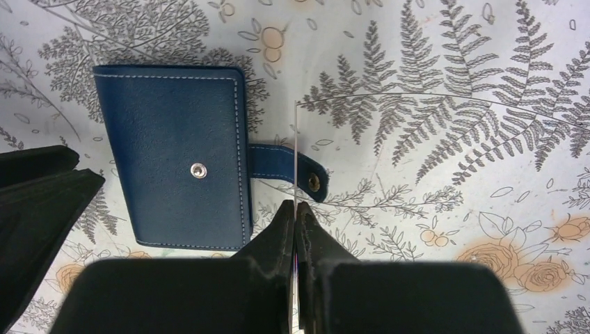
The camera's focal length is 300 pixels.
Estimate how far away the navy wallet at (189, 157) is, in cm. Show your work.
Physical size ~ 9.8 cm
Edges: (114, 157), (293, 157)
Apparent size = 293 - 114 = 179 px
Depth = focal length * physical size / apparent size = 300 * 9.8 / 179 = 16.4 cm
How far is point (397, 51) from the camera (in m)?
0.15
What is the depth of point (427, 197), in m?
0.18
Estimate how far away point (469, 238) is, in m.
0.19
